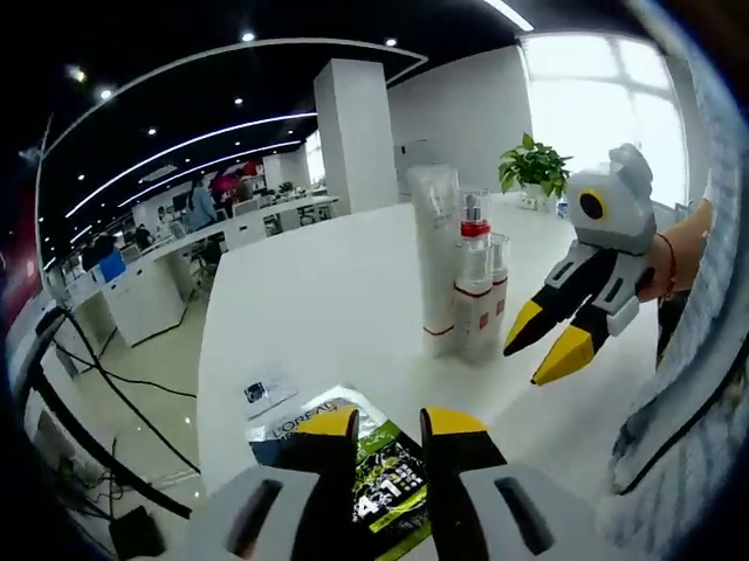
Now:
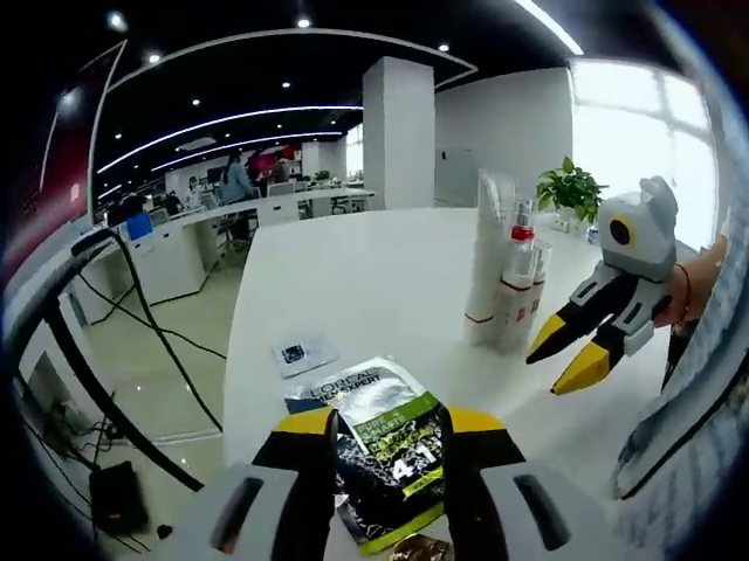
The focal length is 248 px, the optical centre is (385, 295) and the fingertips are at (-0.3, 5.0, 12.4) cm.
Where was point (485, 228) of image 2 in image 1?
[425, 233]
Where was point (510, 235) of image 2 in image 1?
[460, 234]
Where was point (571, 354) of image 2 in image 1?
[551, 341]
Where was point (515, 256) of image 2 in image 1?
[466, 260]
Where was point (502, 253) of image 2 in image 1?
[451, 258]
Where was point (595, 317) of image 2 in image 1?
[573, 299]
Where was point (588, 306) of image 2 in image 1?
[565, 288]
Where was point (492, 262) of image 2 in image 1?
[441, 268]
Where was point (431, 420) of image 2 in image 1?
[395, 448]
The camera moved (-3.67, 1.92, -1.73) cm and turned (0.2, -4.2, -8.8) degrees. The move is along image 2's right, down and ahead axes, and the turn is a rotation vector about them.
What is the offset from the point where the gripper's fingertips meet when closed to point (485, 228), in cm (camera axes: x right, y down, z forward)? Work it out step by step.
Same point in image 1: (425, 233)
Lens distortion: too large to triangulate
Depth ≈ 20.6 cm
Right of the camera ≈ 9.0 cm
Down from the camera ≈ -6.1 cm
From the fingertips = (right, down, depth) - fingertips = (9.0, -6.1, 20.6) - (-0.3, 5.0, 12.4) = (9.3, -11.1, 8.2) cm
Between the fingers? no
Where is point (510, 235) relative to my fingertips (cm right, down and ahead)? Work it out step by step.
Same point in image 1: (460, 234)
Lens distortion: too large to triangulate
Depth ≈ 22.3 cm
Right of the camera ≈ 12.7 cm
Down from the camera ≈ -6.1 cm
From the fingertips = (right, down, depth) - fingertips = (12.7, -6.1, 22.3) - (-0.3, 5.0, 12.4) = (13.0, -11.1, 9.9) cm
Between the fingers? no
